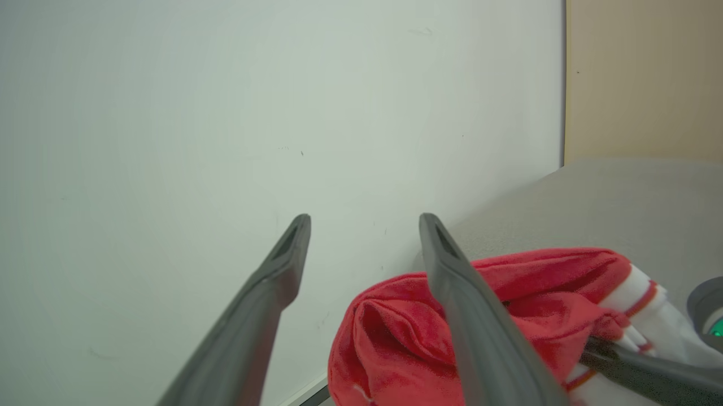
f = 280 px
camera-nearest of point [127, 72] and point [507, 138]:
Point [127, 72]
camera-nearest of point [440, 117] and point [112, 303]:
Point [112, 303]
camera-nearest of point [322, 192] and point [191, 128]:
Point [191, 128]
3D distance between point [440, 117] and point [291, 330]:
68.3 centimeters
